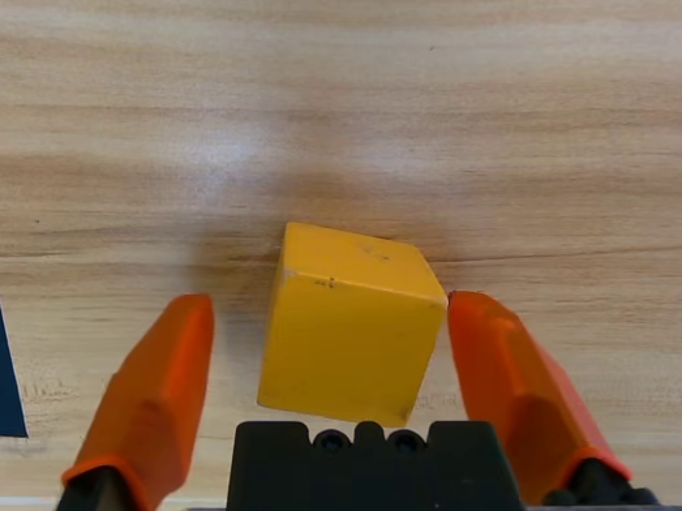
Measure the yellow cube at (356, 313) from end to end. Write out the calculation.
Actual size ≈ 5.2 cm
Edge pixels: (336, 418), (371, 237)
Apparent size = sqrt((371 - 336)^2 + (418 - 237)^2) = 184 px
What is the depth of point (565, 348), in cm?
17.2
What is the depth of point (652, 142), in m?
0.147
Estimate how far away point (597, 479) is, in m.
0.088
